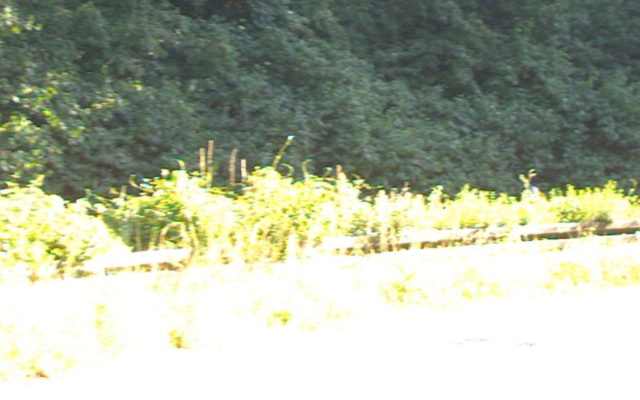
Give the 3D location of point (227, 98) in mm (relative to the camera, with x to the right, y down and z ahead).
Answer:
(-1693, -1830, 43344)

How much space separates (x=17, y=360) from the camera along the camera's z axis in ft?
52.8

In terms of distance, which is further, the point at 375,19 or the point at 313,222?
the point at 375,19

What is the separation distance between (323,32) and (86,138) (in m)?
9.20

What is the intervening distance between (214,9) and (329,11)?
2.91 metres

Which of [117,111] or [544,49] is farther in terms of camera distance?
[544,49]

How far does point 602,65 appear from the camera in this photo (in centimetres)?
5243

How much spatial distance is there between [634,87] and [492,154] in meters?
5.20

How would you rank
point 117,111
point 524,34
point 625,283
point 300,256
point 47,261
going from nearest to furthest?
point 47,261 → point 300,256 → point 625,283 → point 117,111 → point 524,34

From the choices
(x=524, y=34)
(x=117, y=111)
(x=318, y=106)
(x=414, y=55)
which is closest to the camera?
(x=117, y=111)

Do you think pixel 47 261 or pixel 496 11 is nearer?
pixel 47 261

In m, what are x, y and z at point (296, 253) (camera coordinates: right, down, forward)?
(-0.23, 0.51, 22.73)

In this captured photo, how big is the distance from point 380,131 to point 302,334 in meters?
23.8

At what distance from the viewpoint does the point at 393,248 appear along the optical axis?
25061 millimetres

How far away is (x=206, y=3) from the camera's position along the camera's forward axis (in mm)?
48715

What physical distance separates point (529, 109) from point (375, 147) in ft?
16.7

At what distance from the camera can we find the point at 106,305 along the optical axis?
18.4 m

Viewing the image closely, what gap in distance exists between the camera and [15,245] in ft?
58.6

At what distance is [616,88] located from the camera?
5251 centimetres

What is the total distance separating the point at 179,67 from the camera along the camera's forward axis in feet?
140

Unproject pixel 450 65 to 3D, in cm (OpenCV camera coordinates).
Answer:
(267, -275, 4903)

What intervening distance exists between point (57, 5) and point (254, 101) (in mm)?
4037

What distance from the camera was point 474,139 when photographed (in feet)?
153
